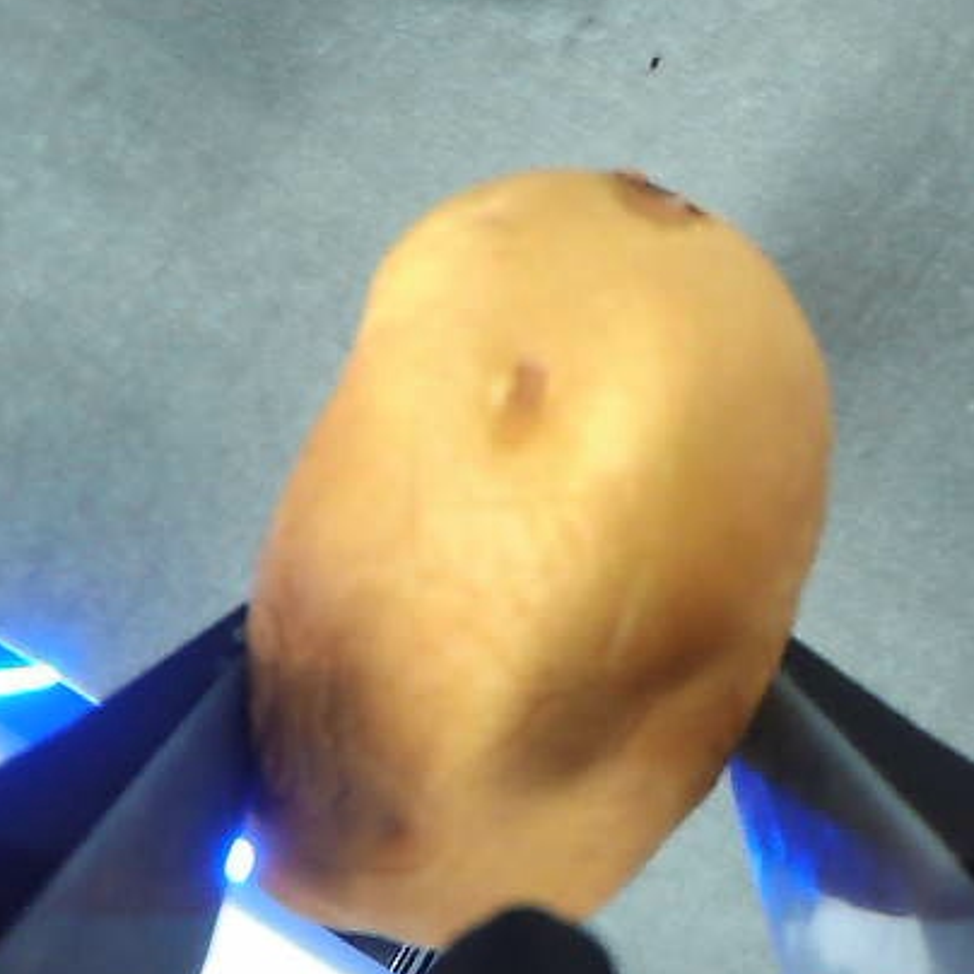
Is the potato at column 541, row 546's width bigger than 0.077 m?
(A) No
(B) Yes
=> (A) No
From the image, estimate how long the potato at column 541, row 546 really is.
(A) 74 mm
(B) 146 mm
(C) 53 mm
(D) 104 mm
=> (A) 74 mm
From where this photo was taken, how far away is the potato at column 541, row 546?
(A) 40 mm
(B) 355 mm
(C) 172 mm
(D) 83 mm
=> (D) 83 mm
